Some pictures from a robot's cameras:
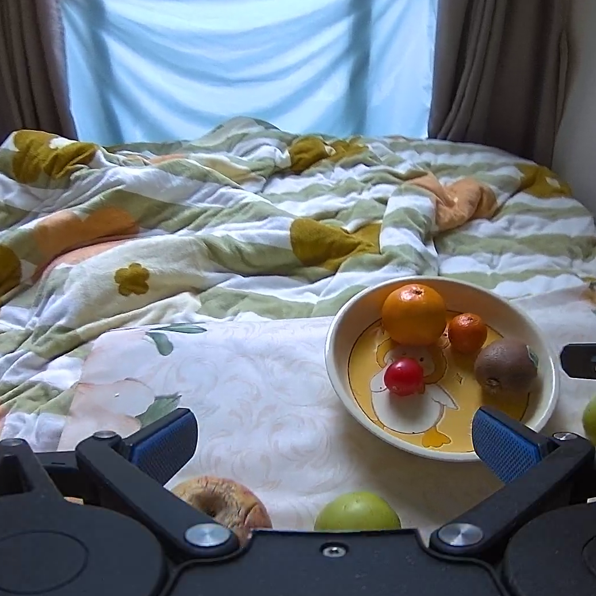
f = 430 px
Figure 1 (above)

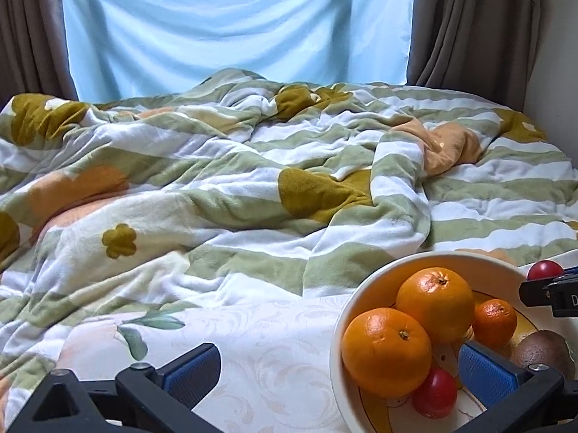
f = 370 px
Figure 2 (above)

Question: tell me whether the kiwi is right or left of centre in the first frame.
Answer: right

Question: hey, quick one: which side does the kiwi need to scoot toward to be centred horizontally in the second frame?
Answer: left

